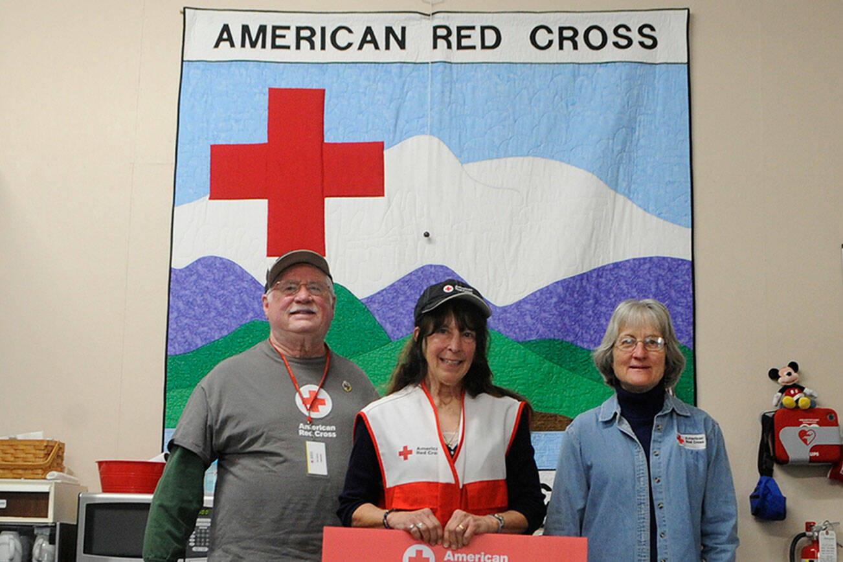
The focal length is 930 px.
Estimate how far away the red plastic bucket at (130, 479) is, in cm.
316.0
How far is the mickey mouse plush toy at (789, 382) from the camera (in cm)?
345.1
